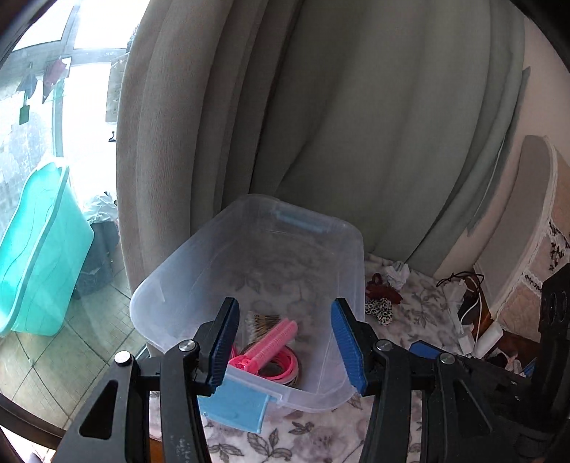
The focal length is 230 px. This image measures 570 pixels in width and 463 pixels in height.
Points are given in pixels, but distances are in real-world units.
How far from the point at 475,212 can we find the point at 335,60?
0.486 meters

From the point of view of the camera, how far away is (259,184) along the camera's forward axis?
21.30 inches

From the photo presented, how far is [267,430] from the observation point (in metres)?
0.216

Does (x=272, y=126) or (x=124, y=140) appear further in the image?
(x=272, y=126)

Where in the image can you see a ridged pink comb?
(272, 340)

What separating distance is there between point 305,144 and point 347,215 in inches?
8.57

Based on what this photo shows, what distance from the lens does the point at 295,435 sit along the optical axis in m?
0.215

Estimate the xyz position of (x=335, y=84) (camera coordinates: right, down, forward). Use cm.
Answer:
(10.6, -31.2, 39.5)

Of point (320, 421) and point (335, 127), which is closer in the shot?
point (320, 421)

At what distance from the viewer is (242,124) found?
1.457 ft

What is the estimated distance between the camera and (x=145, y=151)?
22.7 centimetres

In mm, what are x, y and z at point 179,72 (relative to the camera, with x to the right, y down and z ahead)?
(-126, -196, 201)

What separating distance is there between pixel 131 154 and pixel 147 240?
4.93 inches

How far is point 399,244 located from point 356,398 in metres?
0.430

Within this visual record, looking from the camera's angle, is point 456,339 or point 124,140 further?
point 456,339

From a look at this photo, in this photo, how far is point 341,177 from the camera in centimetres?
52.5

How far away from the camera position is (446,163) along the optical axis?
43.5 centimetres

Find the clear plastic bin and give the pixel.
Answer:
(175, 283)

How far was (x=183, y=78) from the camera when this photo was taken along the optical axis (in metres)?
0.210
